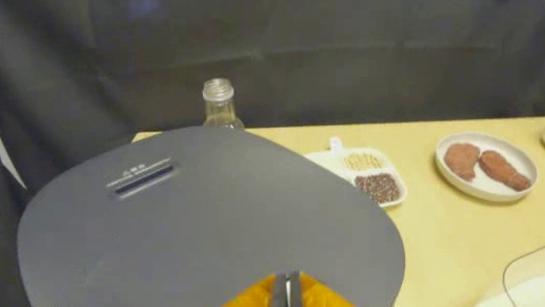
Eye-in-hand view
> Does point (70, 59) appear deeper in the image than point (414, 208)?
Yep
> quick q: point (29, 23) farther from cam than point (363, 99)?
Nope
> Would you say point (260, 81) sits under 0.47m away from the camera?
Nope
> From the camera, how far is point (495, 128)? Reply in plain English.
0.751m, roughly.
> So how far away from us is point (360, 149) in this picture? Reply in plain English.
0.678m from the camera.
